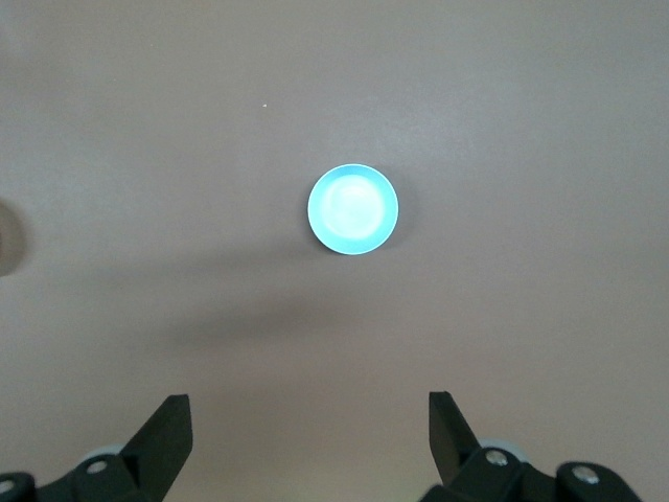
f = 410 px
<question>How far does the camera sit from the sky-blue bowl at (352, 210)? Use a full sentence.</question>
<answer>In this image, the depth of the sky-blue bowl at (352, 210) is roughly 22.6 inches.</answer>
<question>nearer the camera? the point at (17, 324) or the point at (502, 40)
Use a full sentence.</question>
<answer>When the point at (17, 324) and the point at (502, 40) are compared by distance to the camera, the closer is the point at (502, 40).</answer>
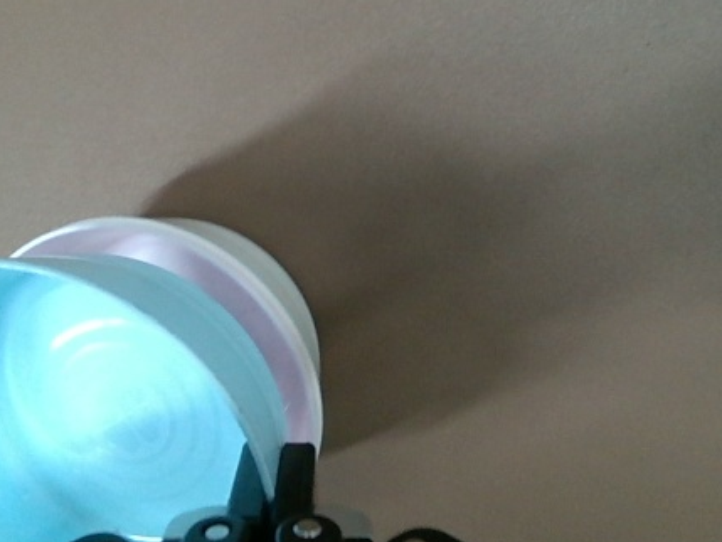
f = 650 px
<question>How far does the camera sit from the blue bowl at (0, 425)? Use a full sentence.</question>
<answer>In this image, the depth of the blue bowl at (0, 425) is roughly 7.2 inches.</answer>
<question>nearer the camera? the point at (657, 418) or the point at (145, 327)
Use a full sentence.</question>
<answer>When the point at (657, 418) and the point at (145, 327) are compared by distance to the camera, the closer is the point at (145, 327).</answer>
